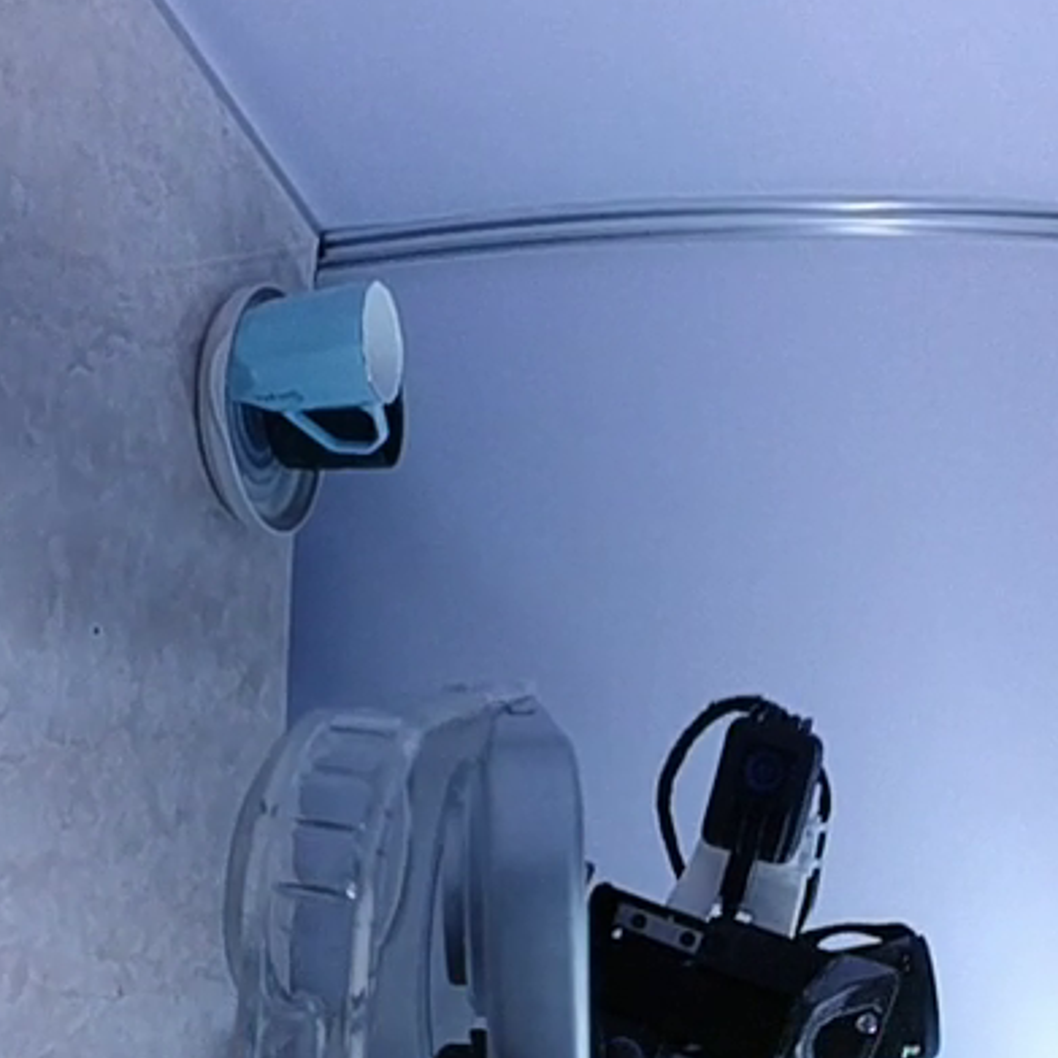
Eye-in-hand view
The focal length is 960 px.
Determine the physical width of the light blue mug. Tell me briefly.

The width across the light blue mug works out to 11.3 centimetres.

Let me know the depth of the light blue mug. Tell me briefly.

The distance between the lens and the light blue mug is 57.9 centimetres.

